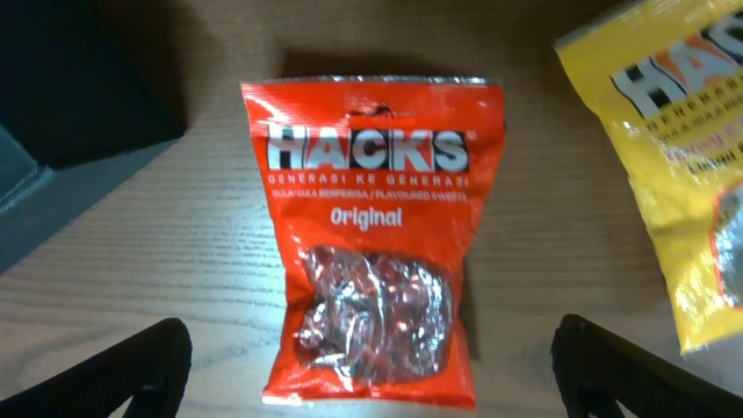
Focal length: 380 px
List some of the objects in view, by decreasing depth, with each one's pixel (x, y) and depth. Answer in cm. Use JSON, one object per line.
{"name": "red candy packet", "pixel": [377, 189], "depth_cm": 16.0}
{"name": "yellow candy packet", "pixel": [663, 79], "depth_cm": 14.6}

